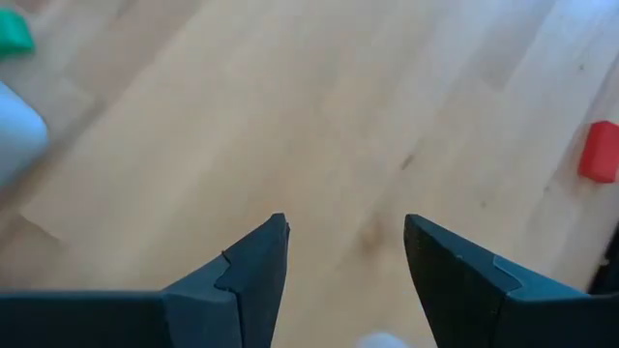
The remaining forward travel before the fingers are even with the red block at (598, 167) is 22 cm.
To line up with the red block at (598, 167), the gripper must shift right.
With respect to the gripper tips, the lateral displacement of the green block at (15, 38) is 24 cm left.
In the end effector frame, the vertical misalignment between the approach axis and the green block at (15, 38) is 7 cm up.
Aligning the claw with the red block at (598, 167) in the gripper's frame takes 30 cm right and 5 cm down.
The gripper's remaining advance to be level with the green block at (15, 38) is 17 cm.
